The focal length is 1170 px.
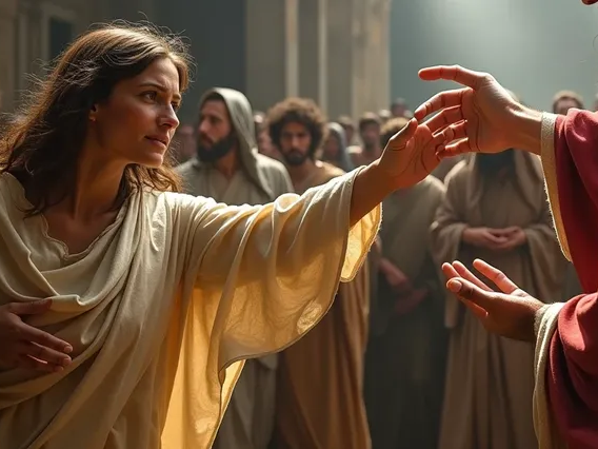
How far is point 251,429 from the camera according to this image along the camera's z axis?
7008 mm

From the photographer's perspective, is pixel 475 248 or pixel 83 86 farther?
pixel 475 248

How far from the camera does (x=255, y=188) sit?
24.7 feet

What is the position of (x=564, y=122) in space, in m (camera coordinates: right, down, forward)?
(0.75, -0.29, 3.31)

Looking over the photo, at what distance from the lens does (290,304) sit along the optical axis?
3.38 metres

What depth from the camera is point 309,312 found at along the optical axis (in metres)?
3.38

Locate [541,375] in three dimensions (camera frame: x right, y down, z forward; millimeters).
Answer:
(606, 377, 2913)

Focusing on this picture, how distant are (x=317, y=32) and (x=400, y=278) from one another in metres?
10.6

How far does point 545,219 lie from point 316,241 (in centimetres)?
423

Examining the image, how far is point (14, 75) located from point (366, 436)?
6236 millimetres

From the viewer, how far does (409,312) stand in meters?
8.39

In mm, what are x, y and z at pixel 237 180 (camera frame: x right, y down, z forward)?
(-399, -283, 7609)

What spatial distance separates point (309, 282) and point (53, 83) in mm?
986

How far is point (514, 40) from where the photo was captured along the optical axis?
1891cm

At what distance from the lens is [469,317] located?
7.28 meters

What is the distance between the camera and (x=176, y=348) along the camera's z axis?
3456mm

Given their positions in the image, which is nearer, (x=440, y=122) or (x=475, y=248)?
(x=440, y=122)

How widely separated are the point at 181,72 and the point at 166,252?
574 millimetres

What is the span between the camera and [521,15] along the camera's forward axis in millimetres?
16480

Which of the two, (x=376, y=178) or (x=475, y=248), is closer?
(x=376, y=178)

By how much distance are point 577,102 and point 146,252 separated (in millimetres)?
6722
